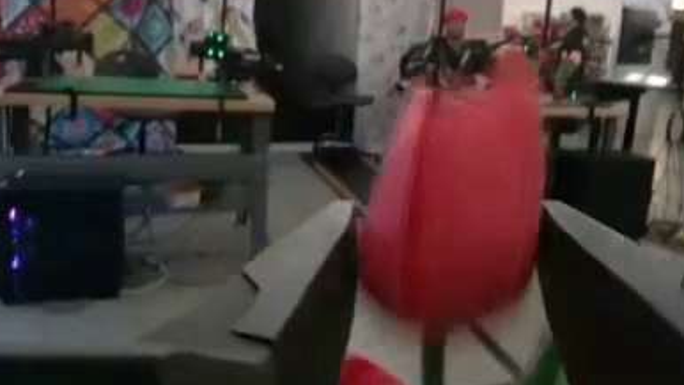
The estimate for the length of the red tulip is 0.042 m.
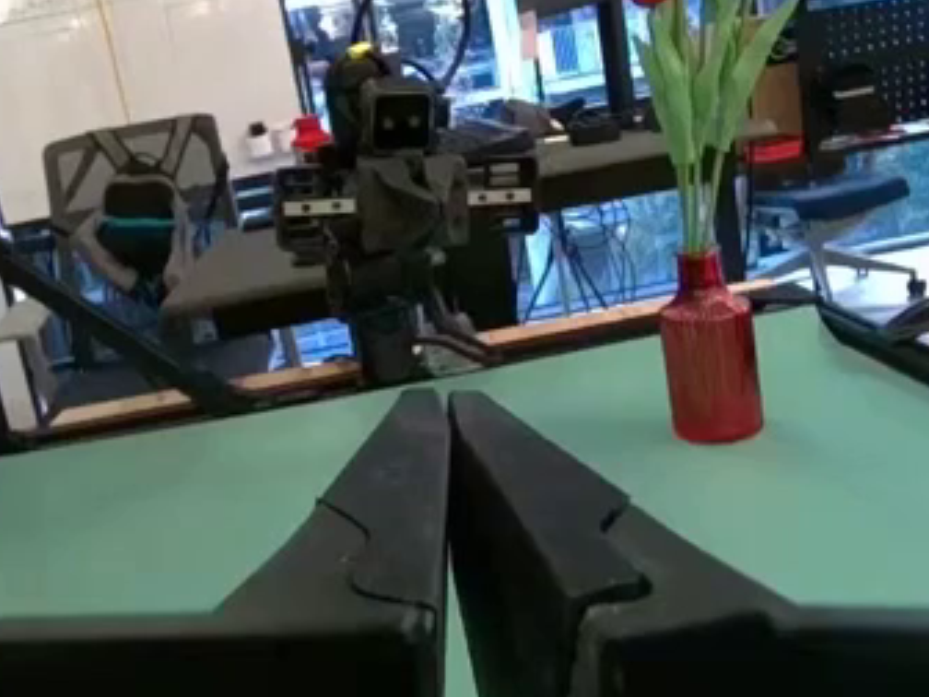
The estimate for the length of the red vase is 0.123 m.
